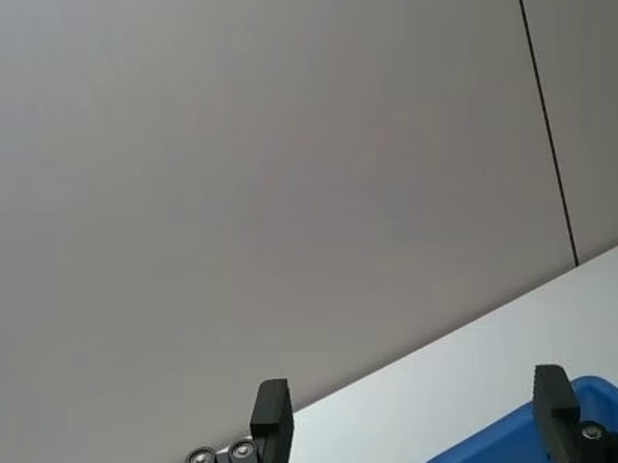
Say which is nearer to the lens: the spot at (457, 421) or the spot at (593, 74). The spot at (457, 421).
depth of the spot at (605, 403)
Measure in centimeters. No need to be exact. 36 cm.
the depth at the spot at (241, 417), in centimeters? No need to be exact. 56 cm.
Estimate how far from the lens the spot at (322, 65) is. Measure in centimeters. No need to be exact. 51 cm.
Give me the direct distance from the spot at (457, 421) to the spot at (241, 417). Measure in centimeters. No need to be exact. 20 cm.
Is the spot at (301, 77) less than 100 cm out from the lens? Write 1 for yes and 0 for no. 1
Compute the depth of the spot at (358, 272) in camera coordinates. Measure in centimeters. No need to be exact. 56 cm.
